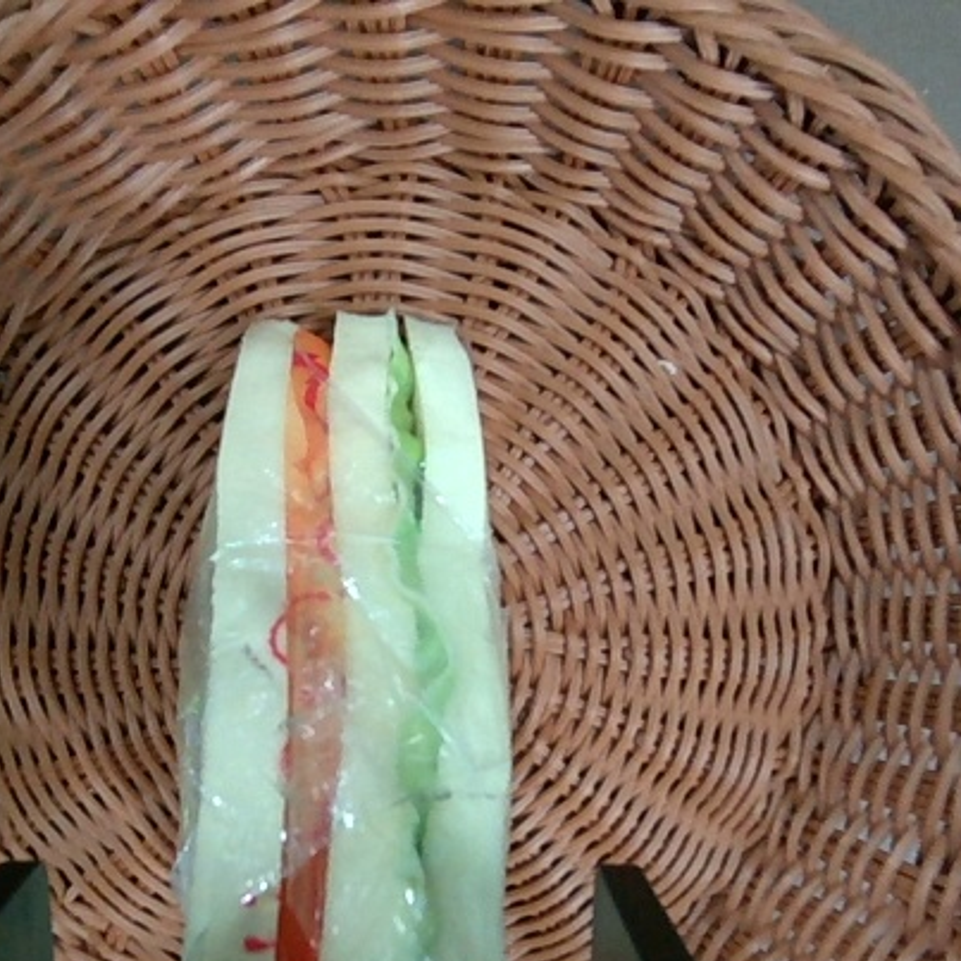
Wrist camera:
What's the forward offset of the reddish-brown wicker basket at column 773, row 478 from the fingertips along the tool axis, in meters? 0.067 m
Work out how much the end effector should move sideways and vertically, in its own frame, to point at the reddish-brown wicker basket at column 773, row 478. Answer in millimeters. Right 102 mm; up 67 mm
